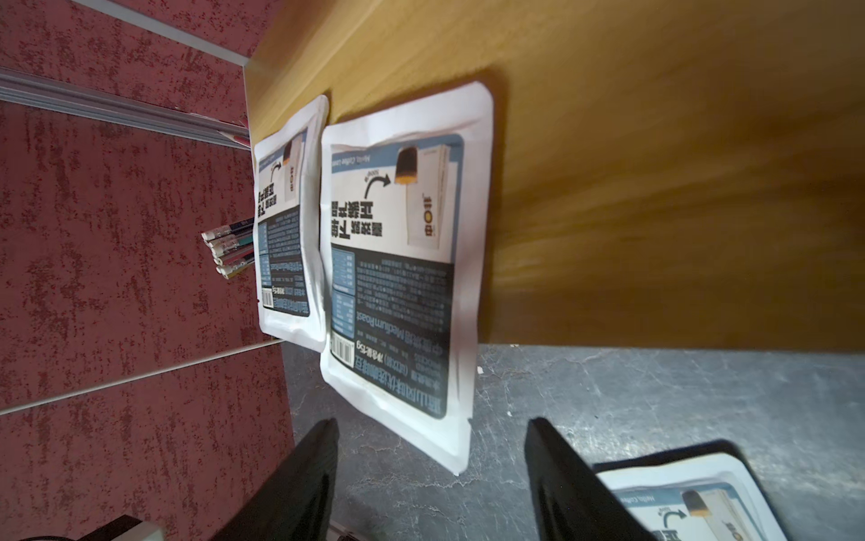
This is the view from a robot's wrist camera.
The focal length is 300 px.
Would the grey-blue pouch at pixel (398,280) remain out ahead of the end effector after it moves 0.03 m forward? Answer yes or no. yes
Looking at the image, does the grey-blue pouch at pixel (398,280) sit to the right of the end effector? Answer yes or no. no
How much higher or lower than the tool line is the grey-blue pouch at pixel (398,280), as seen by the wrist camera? up: 0.028 m
